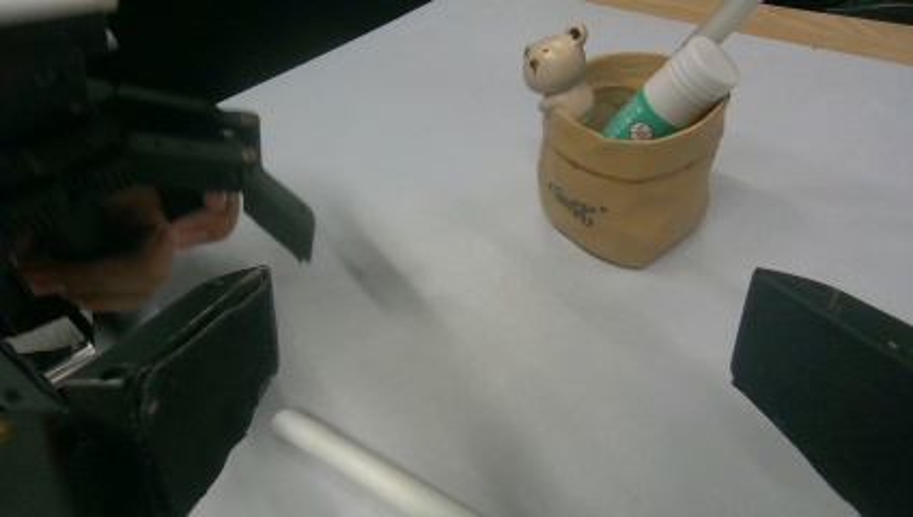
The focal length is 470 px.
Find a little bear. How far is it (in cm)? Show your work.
Position in the image: (552, 57)
Edges: (524, 78), (584, 72)
Span in pixels = sqrt((584 - 524)^2 + (78 - 72)^2) = 60 px
True span: about 2.5 cm
Depth = focal length * true span / span in pixels = 470 * 2.5 / 60 = 19.6 cm
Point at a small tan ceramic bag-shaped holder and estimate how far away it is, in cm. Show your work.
Position in the image: (623, 188)
Edges: (542, 139), (707, 174)
Span in pixels = sqrt((707 - 542)^2 + (174 - 139)^2) = 169 px
True span: about 7.3 cm
Depth = focal length * true span / span in pixels = 470 * 7.3 / 169 = 20.3 cm
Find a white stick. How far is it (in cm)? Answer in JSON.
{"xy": [410, 496], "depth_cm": 17.2}
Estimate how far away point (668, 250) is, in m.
0.237
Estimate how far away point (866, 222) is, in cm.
22.3
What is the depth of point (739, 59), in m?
0.340
